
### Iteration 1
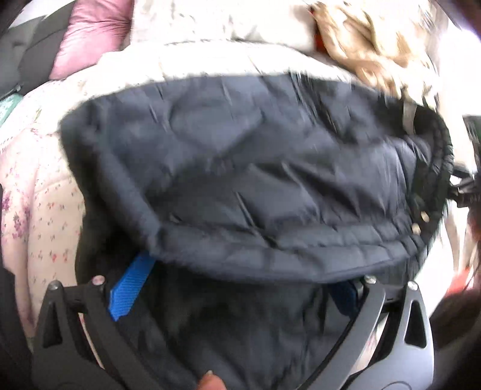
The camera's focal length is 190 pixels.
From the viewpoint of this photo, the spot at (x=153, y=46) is 45.4 cm away.

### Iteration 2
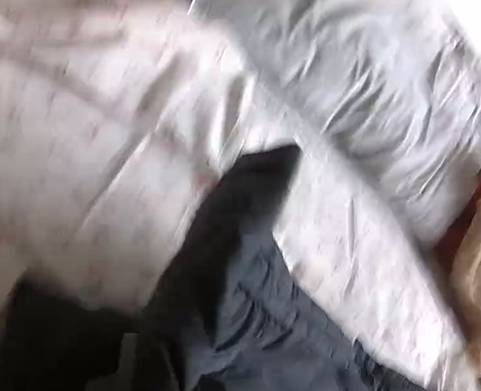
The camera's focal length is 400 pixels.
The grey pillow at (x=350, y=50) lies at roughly 66.2 cm from the camera.
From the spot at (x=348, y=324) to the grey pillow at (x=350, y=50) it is 48.8 cm.
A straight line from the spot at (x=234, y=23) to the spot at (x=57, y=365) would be 60.3 cm long.
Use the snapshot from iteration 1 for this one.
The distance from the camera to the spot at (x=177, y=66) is 33.5 cm.
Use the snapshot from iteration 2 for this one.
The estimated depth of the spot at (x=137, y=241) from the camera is 24.9 cm.
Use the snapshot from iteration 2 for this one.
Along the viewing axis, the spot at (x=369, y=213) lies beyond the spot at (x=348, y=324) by 20.7 cm.
